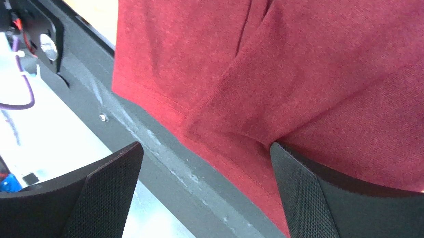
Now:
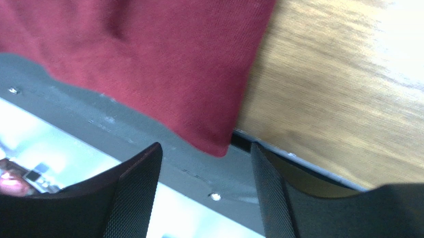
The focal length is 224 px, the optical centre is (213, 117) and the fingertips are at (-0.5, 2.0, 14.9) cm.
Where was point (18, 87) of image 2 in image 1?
[109, 116]
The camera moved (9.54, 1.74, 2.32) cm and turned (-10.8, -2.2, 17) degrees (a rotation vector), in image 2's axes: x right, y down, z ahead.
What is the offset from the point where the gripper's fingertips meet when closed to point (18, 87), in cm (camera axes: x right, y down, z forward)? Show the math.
Match in image 1: (109, 116)
Lens distortion: small
Without the rotation = (109, 116) rotated by (10.8, 2.2, -17) degrees = (117, 103)
Shift in x = 117 − 18 = 99 px
Pixels from centre = 117 − 213 = -96 px
Depth = (focal length × move right − pixels from centre × move ahead) / shift = (224 × 9.54 − (-96) × 2.32) / 99 = (2136.96 − (-222.72)) / 99 = 2359.68 / 99 = 23.8 cm
Right of the camera ≈ -21.0 cm
Down from the camera ≈ -3.2 cm
Offset = (right, down, depth) − fingertips = (-21.0, -3.2, 23.8) − (-0.5, 2.0, 14.9) = (-20.5, -5.2, 8.9) cm
Is that point where the fingertips would close? no
